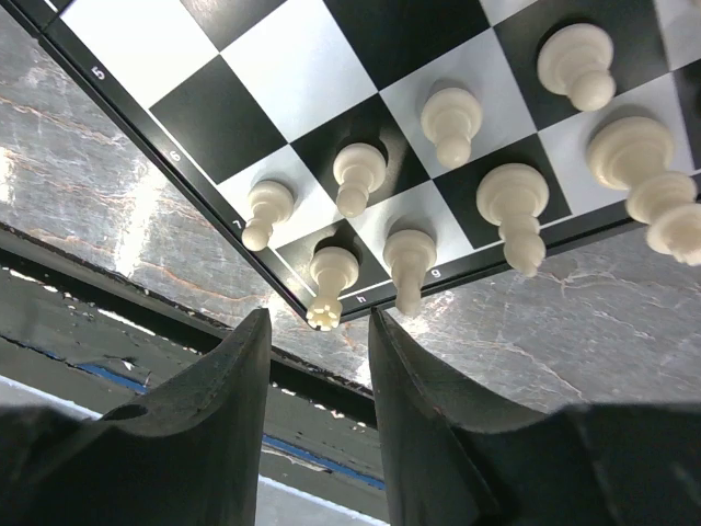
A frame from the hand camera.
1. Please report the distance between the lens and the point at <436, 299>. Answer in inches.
The camera sees the point at <436, 299> at a depth of 8.0 in.
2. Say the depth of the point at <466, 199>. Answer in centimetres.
From where the picture was taken, the point at <466, 199> is about 14.8 cm away.
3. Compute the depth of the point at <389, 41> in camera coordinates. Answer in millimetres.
The point at <389, 41> has a depth from the camera of 119 mm.
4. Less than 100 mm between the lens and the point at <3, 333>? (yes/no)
no
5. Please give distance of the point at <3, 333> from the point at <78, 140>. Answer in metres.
A straight line from the point at <3, 333> to the point at <78, 140> would be 0.161 m long.
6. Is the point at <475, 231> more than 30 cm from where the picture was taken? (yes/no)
no
